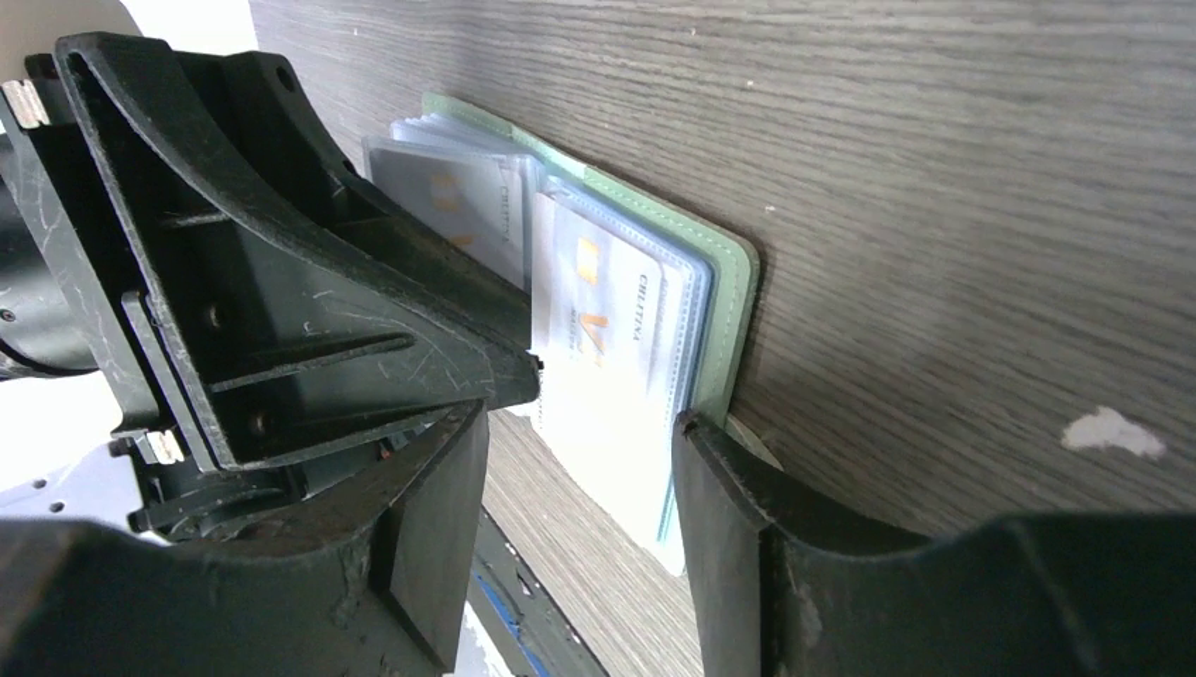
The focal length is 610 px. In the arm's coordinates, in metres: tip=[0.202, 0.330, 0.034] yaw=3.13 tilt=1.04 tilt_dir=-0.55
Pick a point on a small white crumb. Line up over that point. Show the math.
Small white crumb: pixel (1102, 430)
Spot straight below the gripper: (628, 402)
Error right in the image ≈ 0.090 m
Error up in the image ≈ 0.033 m (measured in the arm's xy plane; from this camera angle, the point appears below the landing spot)
Image right, in the arm's axes = (cos(yaw), sin(yaw)) = (cos(3.13), sin(3.13)) = (-1.000, 0.012)
Image up, in the arm's axes = (-sin(yaw), cos(yaw)) = (-0.012, -1.000)
Move = error right × image right + error up × image up = 0.090 × (-1.000, 0.012) + 0.033 × (-0.012, -1.000) = (-0.090, -0.032) m
Goal = tip + move = (0.202, 0.330) + (-0.090, -0.032) = (0.112, 0.298) m
Length of the move = √((-0.090)² + (-0.032)²) = 0.096 m
Already lined up (within 0.02 m)? 0.096 ≥ 0.02, so no
